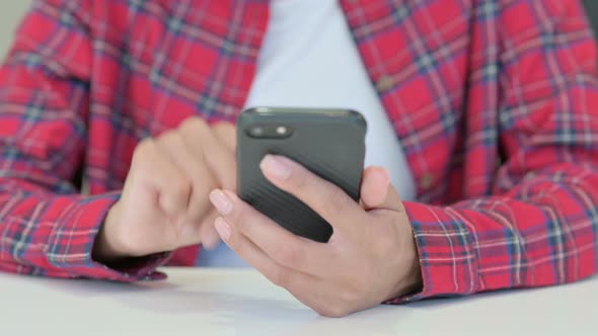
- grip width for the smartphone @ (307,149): 0.08 m.
